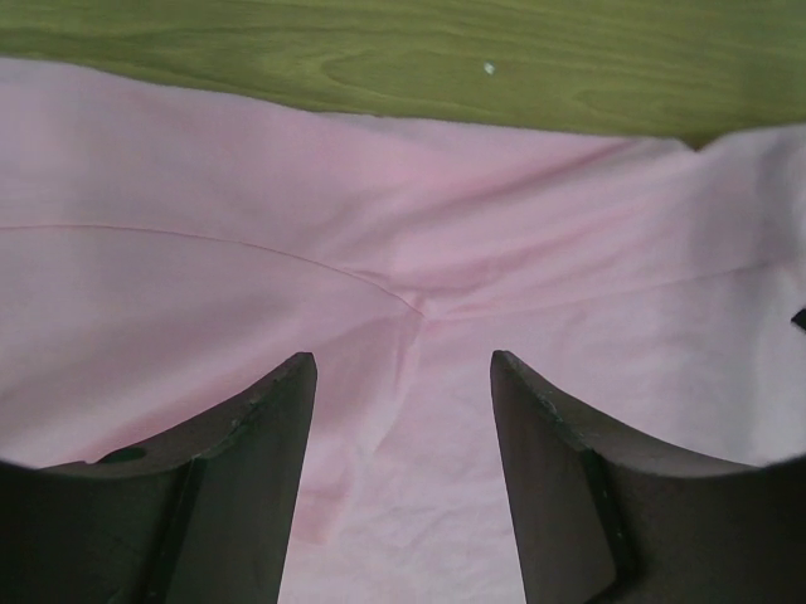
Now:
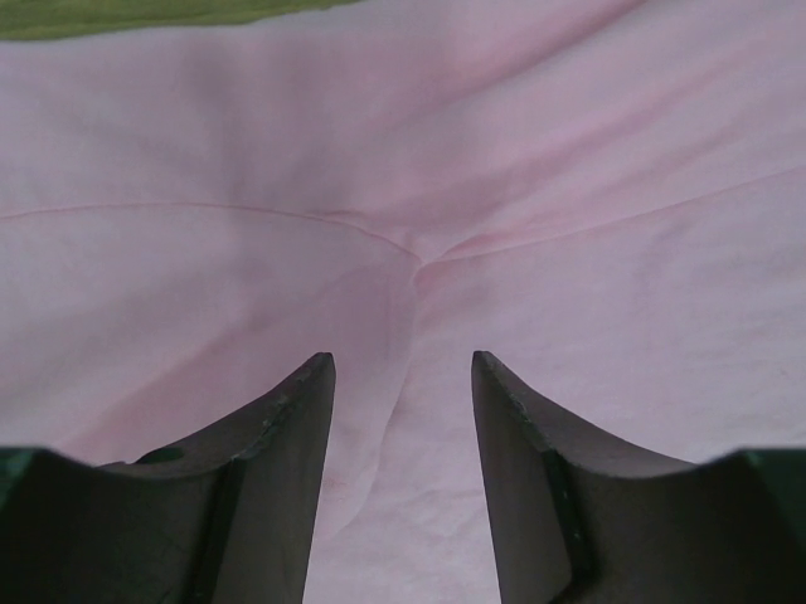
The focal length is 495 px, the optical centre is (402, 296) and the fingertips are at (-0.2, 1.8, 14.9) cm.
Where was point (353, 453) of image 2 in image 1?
[342, 472]
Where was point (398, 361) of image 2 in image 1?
[397, 395]
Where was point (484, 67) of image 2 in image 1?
[483, 184]
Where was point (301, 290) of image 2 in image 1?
[326, 329]
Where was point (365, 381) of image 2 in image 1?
[365, 409]
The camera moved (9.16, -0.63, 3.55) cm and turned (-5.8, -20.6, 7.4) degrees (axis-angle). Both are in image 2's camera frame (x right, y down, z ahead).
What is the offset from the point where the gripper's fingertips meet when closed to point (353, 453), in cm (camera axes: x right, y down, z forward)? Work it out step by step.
Match in image 1: (342, 472)
Lens distortion: small
Without the rotation = (342, 472) rotated by (5.8, 20.6, -7.4) degrees = (542, 416)
Parallax in x = 542 - 353 = 189 px
Pixels from centre = 542 - 402 = 140 px
Depth = (focal length × move right - pixels from centre × move ahead) / parallax = (495 × 9.16 - 140 × 3.55) / 189 = (4534.2 - 497) / 189 = 4037.2 / 189 = 21.4 cm
Right of the camera = (x - centre x) × depth / focal length = (353 - 402) × 21.4 / 495 = -2.1 cm
Down from the camera = (y - centre y) × depth / focal length = (453 - 296) × 21.4 / 495 = 6.8 cm
From the fingertips = (right, down, depth) - fingertips = (-2.1, 6.8, 21.4) - (-0.2, 1.8, 14.9) = (-1.9, 5.0, 6.5) cm
Between the fingers? no
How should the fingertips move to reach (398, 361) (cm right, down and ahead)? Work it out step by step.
Match in image 1: (397, 395)
Lens distortion: small
Without the rotation = (397, 395) rotated by (5.8, 20.6, -7.4) degrees = (591, 336)
Parallax in x = 591 - 398 = 193 px
Pixels from centre = 591 - 402 = 189 px
Depth = (focal length × move right - pixels from centre × move ahead) / parallax = (495 × 9.16 - 189 × 3.55) / 193 = (4534.2 - 670.95) / 193 = 3863.25 / 193 = 20.0 cm
Right of the camera = (x - centre x) × depth / focal length = (398 - 402) × 20.0 / 495 = -0.2 cm
Down from the camera = (y - centre y) × depth / focal length = (361 - 296) × 20.0 / 495 = 2.6 cm
From the fingertips = (right, down, depth) - fingertips = (-0.2, 2.6, 20.0) - (-0.2, 1.8, 14.9) = (0.0, 0.8, 5.1) cm
Between the fingers? no
